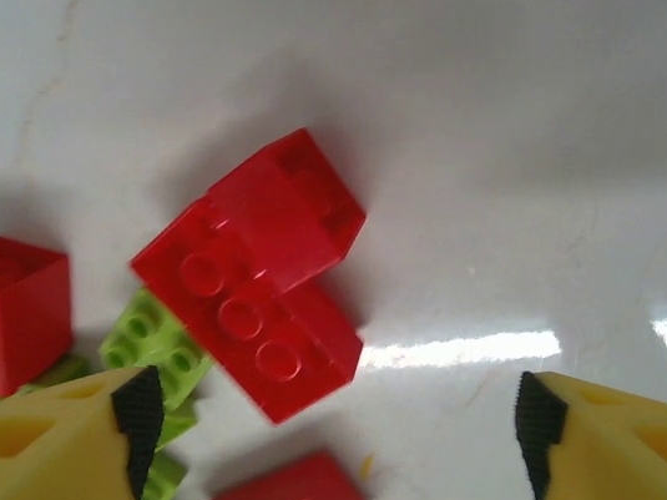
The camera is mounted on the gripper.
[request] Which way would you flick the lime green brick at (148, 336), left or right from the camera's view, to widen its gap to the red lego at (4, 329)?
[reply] right
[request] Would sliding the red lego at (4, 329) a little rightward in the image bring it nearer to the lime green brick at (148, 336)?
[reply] yes
